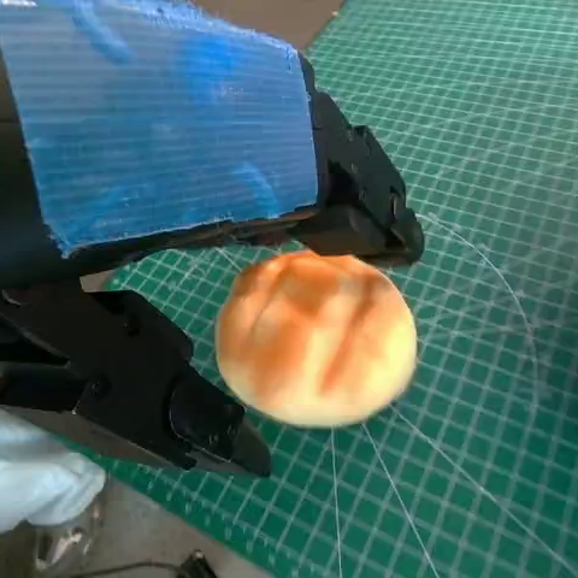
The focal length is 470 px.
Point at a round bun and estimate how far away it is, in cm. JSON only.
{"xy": [316, 331], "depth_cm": 16.3}
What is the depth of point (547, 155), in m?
0.252
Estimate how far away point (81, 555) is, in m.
0.813
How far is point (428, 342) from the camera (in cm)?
20.3
